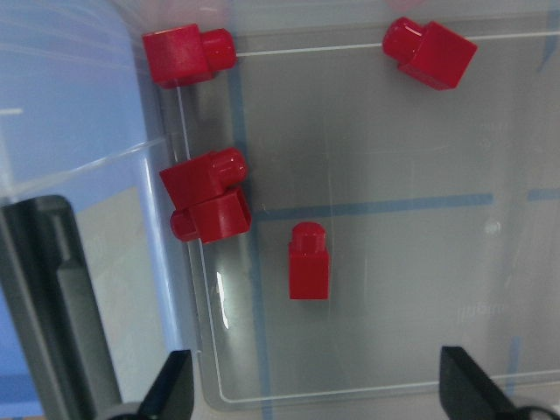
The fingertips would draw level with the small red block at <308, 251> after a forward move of 16.6 cm.
